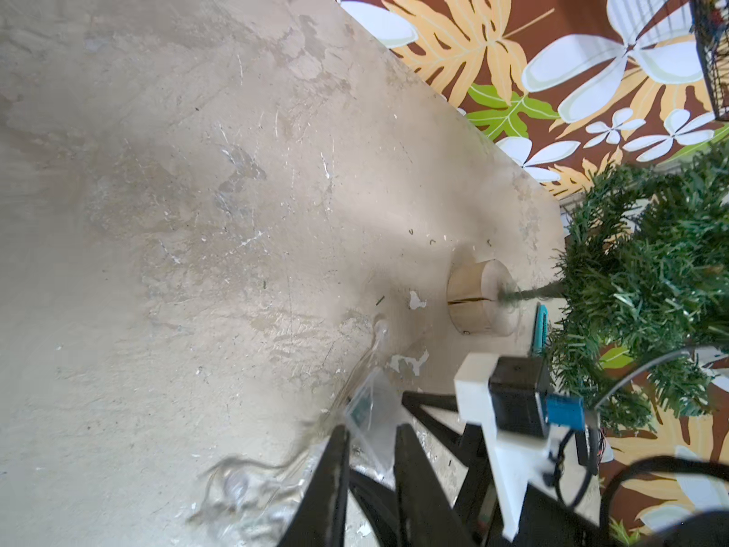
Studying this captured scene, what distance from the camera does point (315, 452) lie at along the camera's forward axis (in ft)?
0.831

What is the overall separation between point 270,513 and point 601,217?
14.21 inches

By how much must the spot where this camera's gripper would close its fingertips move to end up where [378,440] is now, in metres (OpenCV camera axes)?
(0.011, 0.100, 0.198)

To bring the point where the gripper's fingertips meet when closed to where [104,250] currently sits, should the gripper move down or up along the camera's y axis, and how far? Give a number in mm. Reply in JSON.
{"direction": "up", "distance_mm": 63}

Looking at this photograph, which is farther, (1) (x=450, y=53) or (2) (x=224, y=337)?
(1) (x=450, y=53)

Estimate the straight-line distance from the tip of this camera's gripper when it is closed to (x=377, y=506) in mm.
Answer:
139

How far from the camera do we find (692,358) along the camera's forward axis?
0.797ft

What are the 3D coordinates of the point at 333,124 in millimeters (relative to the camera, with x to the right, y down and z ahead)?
(-33, -151, 331)

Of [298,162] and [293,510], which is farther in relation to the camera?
[298,162]

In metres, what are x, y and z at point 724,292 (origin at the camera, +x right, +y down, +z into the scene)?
(0.224, 0.011, 0.184)

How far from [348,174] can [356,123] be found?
0.221 ft

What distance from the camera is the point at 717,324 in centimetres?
22.0

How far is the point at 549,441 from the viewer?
0.161 m

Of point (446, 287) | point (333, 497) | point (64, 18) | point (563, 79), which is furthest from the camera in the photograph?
point (563, 79)

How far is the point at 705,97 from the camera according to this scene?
0.492 meters

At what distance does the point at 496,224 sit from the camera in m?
0.528

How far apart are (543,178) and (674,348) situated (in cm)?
59.3

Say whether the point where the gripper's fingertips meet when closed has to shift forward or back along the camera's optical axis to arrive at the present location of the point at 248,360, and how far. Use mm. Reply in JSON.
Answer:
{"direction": "forward", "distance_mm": 138}

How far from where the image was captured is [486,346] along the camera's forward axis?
0.440 metres

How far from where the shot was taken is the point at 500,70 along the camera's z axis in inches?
18.32

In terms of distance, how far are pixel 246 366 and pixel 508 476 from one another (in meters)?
0.186

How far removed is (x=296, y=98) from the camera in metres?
0.306

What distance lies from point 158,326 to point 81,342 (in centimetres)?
3.7

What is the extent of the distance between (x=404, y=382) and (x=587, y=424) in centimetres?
19.0

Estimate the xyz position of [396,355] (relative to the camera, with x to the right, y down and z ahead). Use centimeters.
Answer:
(3.4, 8.2, 32.7)

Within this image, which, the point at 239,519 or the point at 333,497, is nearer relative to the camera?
the point at 333,497

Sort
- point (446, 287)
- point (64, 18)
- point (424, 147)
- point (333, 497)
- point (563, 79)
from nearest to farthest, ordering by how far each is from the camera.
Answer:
point (333, 497), point (64, 18), point (446, 287), point (424, 147), point (563, 79)
